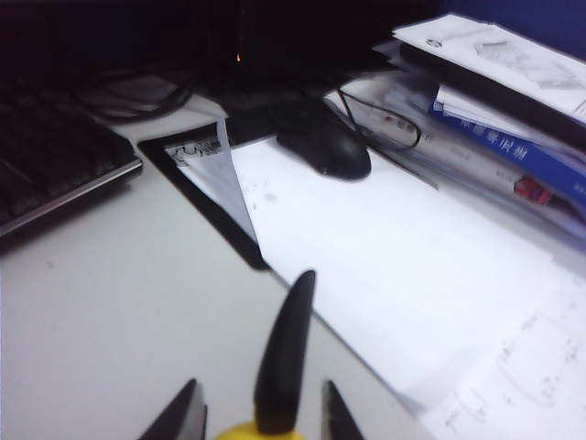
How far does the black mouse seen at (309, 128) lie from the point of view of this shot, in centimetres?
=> 44.2 cm.
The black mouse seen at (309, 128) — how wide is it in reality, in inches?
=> 2.3 in.
